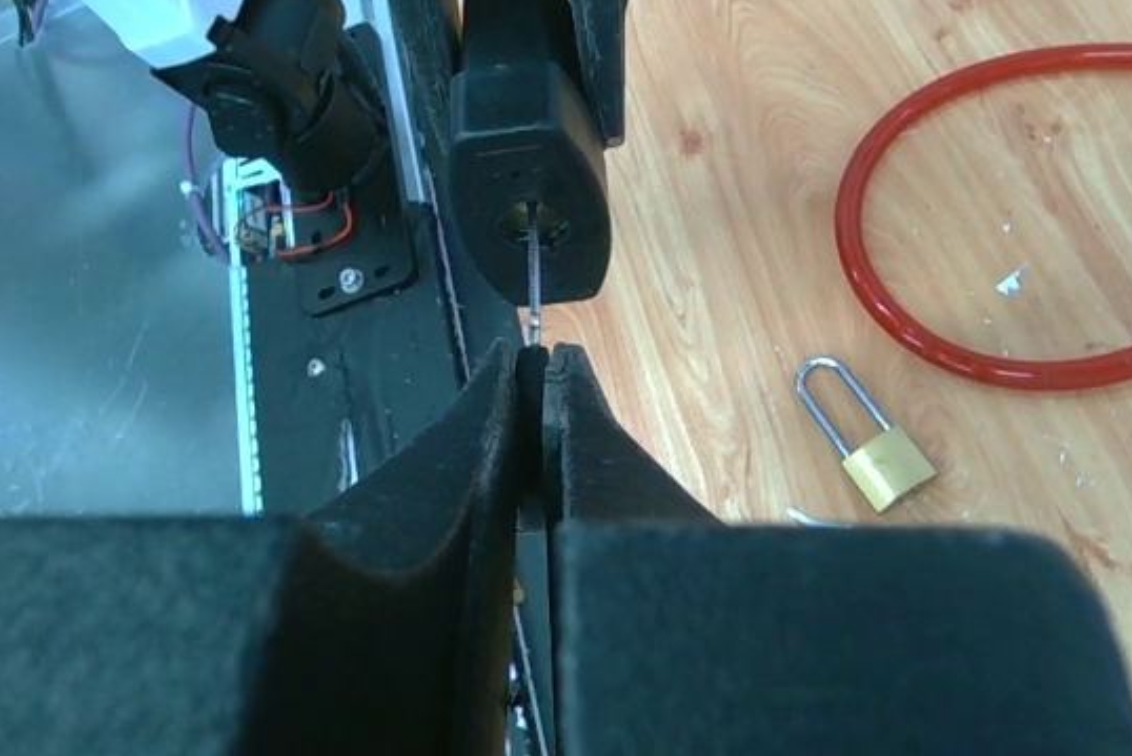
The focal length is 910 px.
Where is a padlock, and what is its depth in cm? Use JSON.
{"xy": [886, 468], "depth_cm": 37.5}
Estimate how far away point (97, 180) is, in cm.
61.5
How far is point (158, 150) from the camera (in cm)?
61.0
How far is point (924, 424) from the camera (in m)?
0.39
